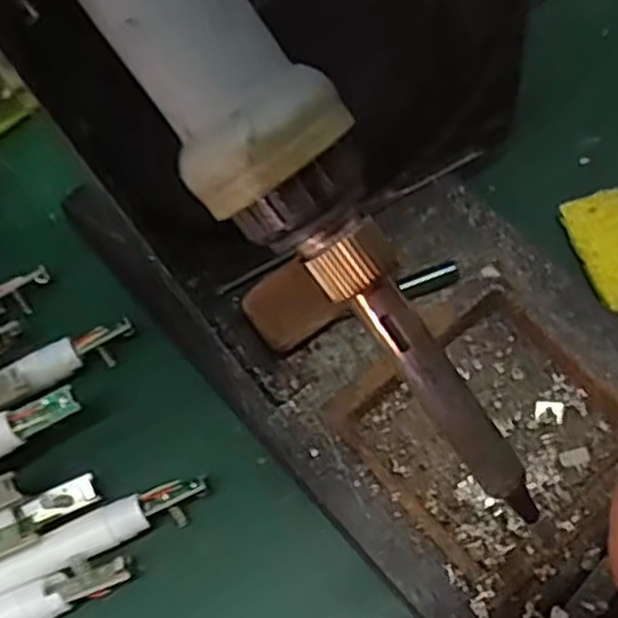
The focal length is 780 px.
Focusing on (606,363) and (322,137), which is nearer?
(322,137)

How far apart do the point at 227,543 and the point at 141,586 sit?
1.07 inches

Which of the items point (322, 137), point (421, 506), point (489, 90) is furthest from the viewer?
point (489, 90)

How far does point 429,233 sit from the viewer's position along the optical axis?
0.245 metres

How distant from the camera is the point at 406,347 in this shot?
117 mm

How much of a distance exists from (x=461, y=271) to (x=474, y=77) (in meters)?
0.056

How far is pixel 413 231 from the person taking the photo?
246mm

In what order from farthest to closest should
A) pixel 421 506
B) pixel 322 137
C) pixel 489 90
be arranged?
pixel 489 90
pixel 421 506
pixel 322 137

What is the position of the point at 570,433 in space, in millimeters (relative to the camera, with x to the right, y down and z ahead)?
(76, 36, 218)

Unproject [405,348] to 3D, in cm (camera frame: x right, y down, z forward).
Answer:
(1.5, 0.6, 11.7)

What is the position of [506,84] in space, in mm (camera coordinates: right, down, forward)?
(58, -66, 230)

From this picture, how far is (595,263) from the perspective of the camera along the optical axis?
0.779 feet

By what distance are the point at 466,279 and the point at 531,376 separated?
0.035m

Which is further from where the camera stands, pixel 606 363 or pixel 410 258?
pixel 410 258

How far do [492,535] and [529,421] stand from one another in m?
0.036

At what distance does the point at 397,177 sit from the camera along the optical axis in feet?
0.812

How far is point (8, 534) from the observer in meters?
0.222

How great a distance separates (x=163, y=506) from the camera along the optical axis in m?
0.225

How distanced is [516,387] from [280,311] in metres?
0.074

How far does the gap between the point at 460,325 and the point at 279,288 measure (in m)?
0.055

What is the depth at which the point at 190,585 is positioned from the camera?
8.81 inches

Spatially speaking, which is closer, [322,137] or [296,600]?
[322,137]

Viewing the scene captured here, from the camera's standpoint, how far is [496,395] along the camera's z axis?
0.227 m
